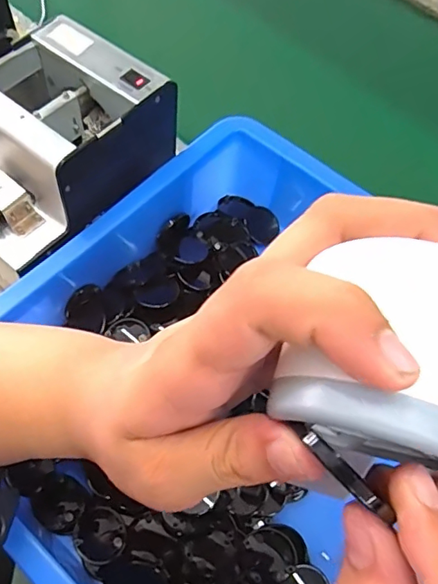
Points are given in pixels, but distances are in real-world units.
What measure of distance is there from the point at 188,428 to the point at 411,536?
0.075m

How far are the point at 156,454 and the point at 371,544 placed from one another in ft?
0.238

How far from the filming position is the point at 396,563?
0.136 m

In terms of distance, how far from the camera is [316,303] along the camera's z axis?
0.408ft

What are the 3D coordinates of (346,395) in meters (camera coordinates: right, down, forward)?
(0.031, 0.027, 0.129)

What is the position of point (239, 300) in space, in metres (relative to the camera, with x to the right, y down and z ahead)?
(0.004, 0.003, 0.135)

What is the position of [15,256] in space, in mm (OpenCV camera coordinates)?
(-169, -26, 411)

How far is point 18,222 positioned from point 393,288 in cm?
33.4

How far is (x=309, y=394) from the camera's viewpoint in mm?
136

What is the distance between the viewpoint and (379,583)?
0.137 metres

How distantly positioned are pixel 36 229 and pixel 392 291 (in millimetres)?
336

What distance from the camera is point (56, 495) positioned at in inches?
13.94

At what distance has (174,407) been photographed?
0.531 ft

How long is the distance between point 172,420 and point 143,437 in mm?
15

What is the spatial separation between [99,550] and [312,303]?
0.325 meters

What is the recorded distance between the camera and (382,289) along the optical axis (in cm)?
14.3

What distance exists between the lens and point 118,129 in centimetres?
39.2

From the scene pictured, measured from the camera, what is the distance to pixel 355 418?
0.127 metres
